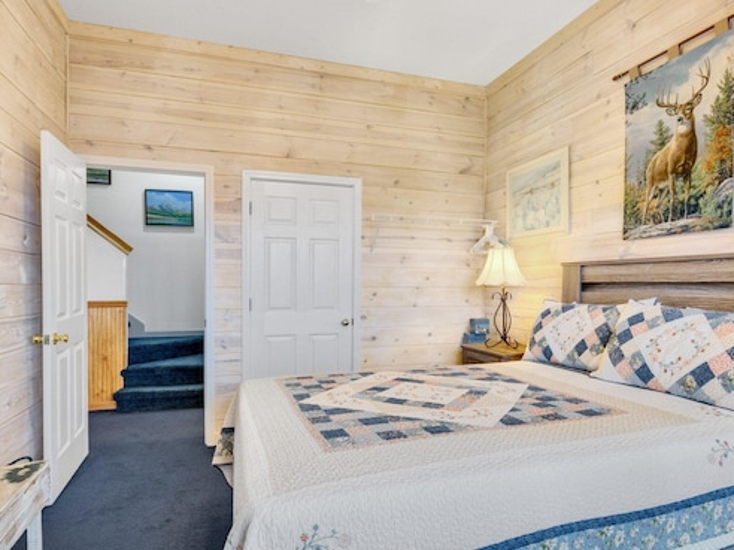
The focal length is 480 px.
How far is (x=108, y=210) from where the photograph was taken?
5810mm

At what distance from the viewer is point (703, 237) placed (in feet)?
7.24

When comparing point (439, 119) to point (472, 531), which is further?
point (439, 119)

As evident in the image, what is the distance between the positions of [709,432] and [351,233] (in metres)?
2.77

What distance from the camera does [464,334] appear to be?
3998mm

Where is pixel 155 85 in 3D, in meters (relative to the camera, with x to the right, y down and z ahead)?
(-1.45, -1.30, 3.42)

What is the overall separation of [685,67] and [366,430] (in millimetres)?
2296

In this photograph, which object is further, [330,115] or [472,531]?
[330,115]

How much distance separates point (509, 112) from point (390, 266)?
60.7 inches

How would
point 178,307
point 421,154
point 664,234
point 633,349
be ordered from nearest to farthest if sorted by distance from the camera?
1. point 633,349
2. point 664,234
3. point 421,154
4. point 178,307

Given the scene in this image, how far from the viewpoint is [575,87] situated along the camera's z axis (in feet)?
10.1

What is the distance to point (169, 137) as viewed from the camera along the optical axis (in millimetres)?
3439

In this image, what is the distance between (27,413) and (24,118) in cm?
158

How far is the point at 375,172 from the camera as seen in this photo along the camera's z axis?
385 centimetres

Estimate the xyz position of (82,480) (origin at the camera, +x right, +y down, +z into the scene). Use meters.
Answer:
(-1.67, 1.22, 2.87)

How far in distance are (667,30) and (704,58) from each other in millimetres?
341

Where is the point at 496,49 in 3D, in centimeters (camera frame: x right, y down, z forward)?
(94, -163, 348)

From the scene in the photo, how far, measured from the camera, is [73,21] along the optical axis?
10.8 feet

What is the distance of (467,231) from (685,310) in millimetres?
2224

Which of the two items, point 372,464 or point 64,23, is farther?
point 64,23

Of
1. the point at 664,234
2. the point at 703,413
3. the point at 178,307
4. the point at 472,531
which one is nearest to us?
the point at 472,531

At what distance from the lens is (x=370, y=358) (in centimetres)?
383

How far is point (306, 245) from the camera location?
3.70 m
